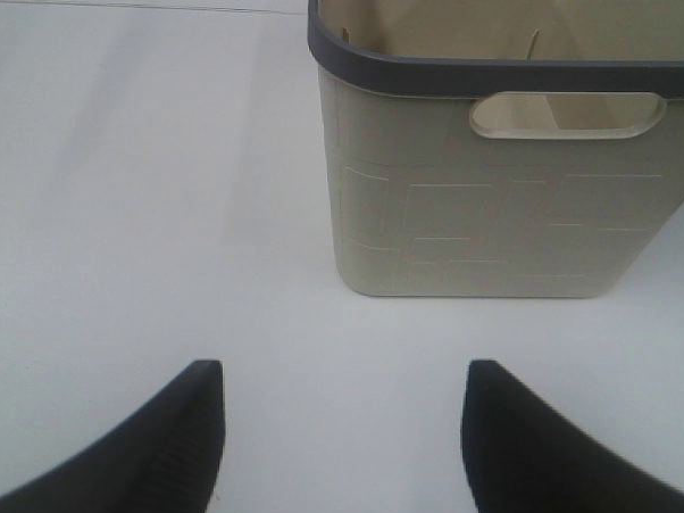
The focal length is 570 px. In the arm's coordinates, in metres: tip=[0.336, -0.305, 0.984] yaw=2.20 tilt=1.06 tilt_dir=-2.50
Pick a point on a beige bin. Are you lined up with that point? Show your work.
Beige bin: pixel (491, 193)
Going straight down, the gripper lands: below the image
Gap right in the image ~ 0.075 m
Gap up in the image ~ 0.149 m
Image right, in the arm's axes = (cos(yaw), sin(yaw)) = (cos(2.20), sin(2.20)) = (-0.589, 0.808)
Image up, in the arm's axes = (-sin(yaw), cos(yaw)) = (-0.808, -0.589)
Move = gap right * image right + gap up * image up = 0.075 * (-0.589, 0.808) + 0.149 * (-0.808, -0.589) = (-0.165, -0.027) m
Target = tip + move = (0.336, -0.305) + (-0.165, -0.027) = (0.171, -0.332) m
Distance to move = sqrt((-0.165)**2 + (-0.027)**2) = 0.167 m
Lined up (within 0.02 m)? 0.167 >= 0.02, so no
